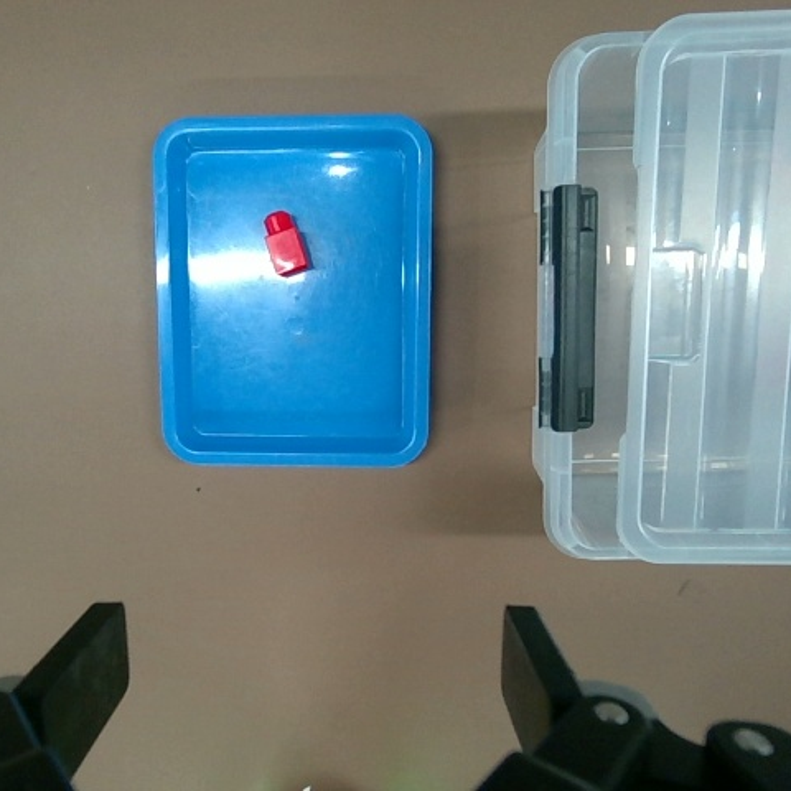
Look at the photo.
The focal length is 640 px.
pointing at the black clip handle located at x=575, y=305: required horizontal and vertical move
Options: 166 millimeters to the left / 105 millimeters up | 166 millimeters to the left / 105 millimeters down | 166 millimeters to the right / 105 millimeters up | 166 millimeters to the right / 105 millimeters down
166 millimeters to the right / 105 millimeters up
From the fingertips, how far forward (along the gripper axis) is the black clip handle located at x=575, y=305?
Options: 92 millimeters | 165 millimeters | 298 millimeters | 536 millimeters
298 millimeters
